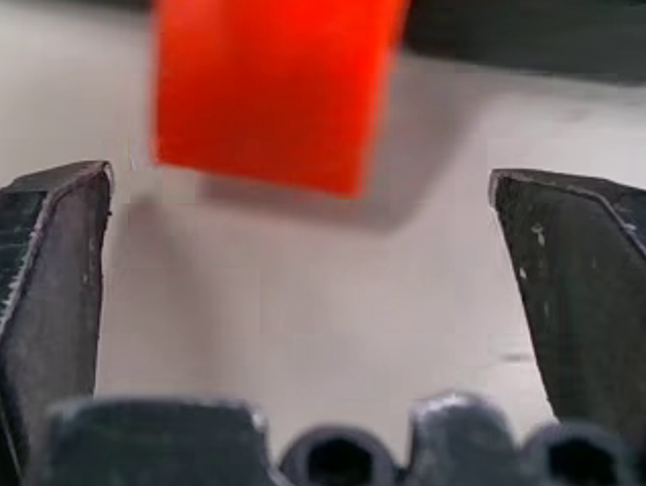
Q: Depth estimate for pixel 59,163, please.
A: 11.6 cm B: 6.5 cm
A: A
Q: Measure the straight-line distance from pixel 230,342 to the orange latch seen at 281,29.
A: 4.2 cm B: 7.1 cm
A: A
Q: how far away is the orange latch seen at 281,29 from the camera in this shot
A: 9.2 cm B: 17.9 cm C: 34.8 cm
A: A
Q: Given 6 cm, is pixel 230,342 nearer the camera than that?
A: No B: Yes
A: A
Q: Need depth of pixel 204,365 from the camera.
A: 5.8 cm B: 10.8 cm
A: B
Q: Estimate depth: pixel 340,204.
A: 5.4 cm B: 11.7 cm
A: B
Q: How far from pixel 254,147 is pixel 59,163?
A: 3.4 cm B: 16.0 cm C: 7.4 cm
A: A
